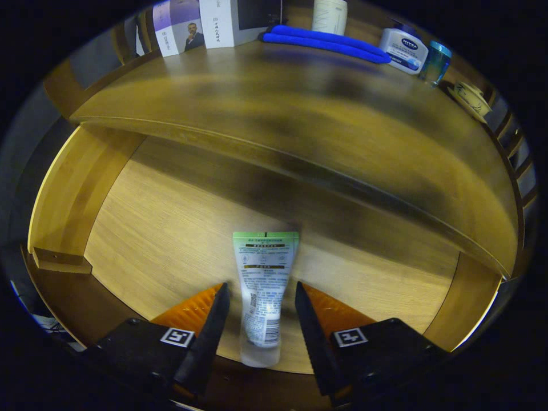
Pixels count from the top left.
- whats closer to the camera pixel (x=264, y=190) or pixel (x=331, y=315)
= pixel (x=331, y=315)
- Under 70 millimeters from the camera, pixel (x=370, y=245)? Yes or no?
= No.
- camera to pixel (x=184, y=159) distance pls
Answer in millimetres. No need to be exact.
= 179
